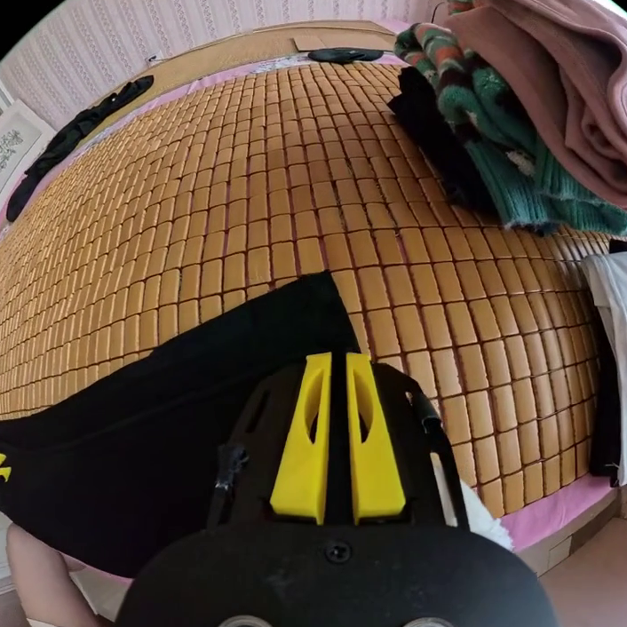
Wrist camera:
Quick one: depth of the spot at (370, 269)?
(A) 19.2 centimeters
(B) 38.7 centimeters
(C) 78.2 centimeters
A
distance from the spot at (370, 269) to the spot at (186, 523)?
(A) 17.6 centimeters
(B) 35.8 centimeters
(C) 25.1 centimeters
C
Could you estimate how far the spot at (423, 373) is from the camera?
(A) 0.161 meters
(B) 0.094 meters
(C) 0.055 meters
A
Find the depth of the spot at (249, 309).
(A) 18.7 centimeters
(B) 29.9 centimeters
A
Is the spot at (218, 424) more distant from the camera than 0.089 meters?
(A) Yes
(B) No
A
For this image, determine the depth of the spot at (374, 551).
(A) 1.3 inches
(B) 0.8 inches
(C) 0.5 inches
A
